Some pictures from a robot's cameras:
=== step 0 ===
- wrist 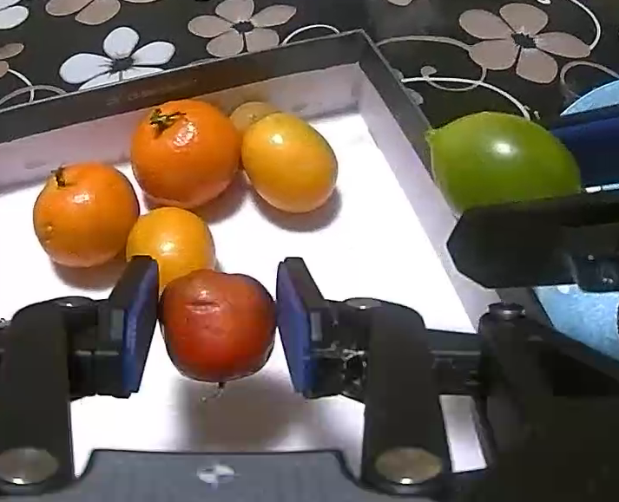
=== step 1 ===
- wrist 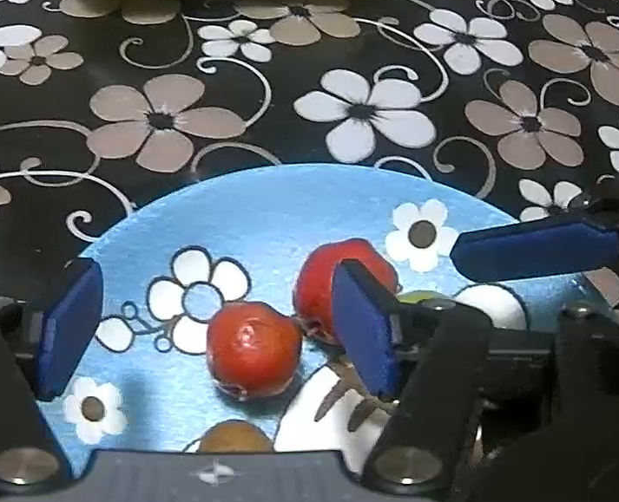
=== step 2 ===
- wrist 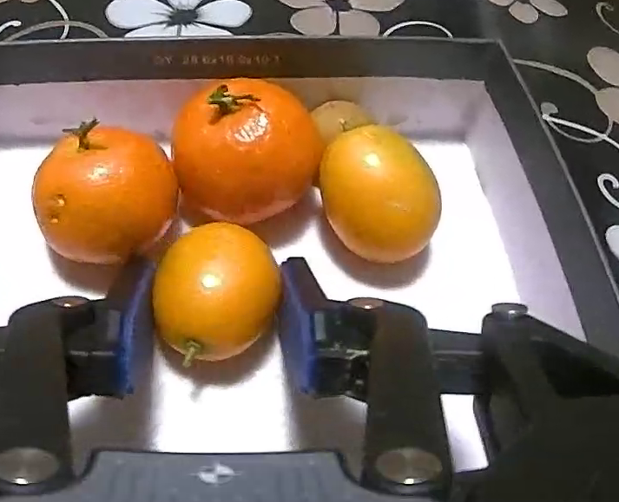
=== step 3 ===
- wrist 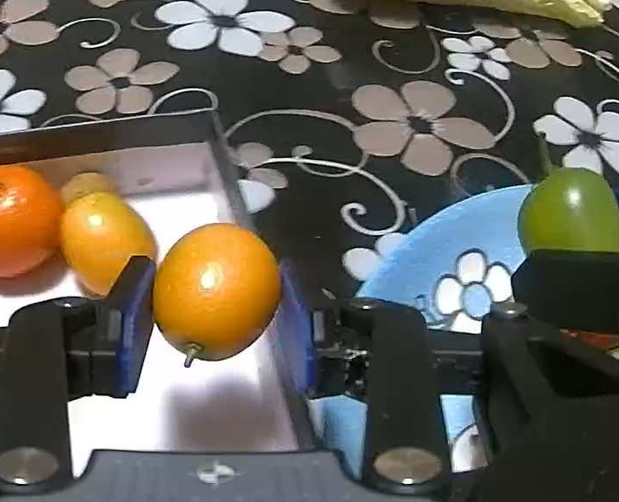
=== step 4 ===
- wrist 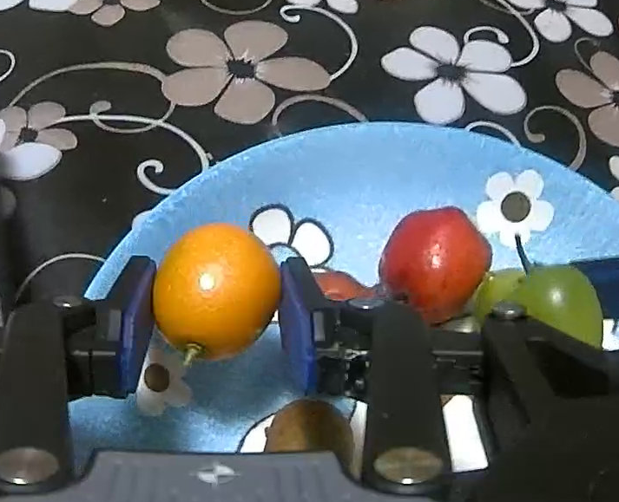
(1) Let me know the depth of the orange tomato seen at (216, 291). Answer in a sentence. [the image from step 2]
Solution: It's about 5.6 inches away.
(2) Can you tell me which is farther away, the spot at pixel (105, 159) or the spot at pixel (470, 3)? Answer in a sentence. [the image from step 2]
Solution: The more distant is the spot at pixel (470, 3).
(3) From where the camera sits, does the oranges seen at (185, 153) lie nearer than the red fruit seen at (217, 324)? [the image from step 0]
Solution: no
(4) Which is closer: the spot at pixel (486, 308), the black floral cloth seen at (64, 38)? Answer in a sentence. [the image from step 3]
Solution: It looks like the spot at pixel (486, 308) is nearer.
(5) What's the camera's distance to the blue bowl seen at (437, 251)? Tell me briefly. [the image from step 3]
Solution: Roughly 9.5 inches.
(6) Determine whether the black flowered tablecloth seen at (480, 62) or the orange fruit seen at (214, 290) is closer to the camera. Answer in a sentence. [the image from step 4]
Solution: The nearer one is the orange fruit.
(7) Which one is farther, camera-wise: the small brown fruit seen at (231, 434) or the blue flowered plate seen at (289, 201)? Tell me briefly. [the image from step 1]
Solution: Looks like the blue flowered plate.
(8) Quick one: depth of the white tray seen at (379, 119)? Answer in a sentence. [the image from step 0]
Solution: That's 10.4 inches.
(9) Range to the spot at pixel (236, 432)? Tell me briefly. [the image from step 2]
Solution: Estimated at 6.4 inches.
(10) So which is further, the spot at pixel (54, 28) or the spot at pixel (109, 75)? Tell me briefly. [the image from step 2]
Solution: The spot at pixel (54, 28), I'd say.
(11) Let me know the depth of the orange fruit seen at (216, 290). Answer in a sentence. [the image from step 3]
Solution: That's 5.6 inches.
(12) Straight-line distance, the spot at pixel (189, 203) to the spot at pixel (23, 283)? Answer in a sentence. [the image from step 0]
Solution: It comes to 2.8 inches.
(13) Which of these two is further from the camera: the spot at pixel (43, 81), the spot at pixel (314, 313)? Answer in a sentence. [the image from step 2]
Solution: The spot at pixel (43, 81), it's more distant.
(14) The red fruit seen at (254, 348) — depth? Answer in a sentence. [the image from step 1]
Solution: It's about 7.7 inches away.
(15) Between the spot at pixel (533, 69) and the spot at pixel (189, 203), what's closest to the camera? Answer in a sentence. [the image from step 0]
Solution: The spot at pixel (189, 203) sits closer.
